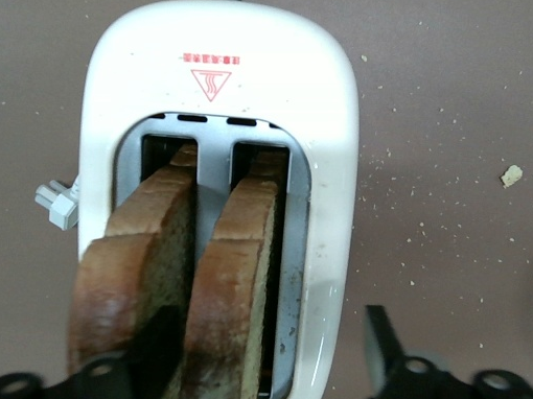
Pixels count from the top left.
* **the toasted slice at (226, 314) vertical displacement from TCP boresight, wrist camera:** up: 2.4 centimeters
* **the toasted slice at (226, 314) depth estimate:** 11.7 centimeters
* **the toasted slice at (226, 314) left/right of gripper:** left
